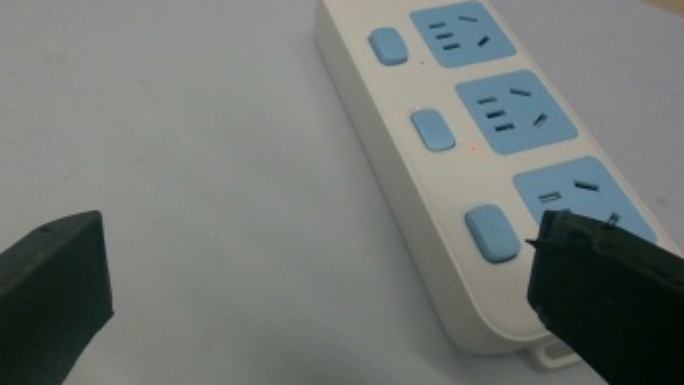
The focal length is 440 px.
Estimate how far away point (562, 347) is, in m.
0.14
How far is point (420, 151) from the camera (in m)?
0.15
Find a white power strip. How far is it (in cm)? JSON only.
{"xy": [446, 149], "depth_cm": 15.0}
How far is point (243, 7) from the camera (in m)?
0.23
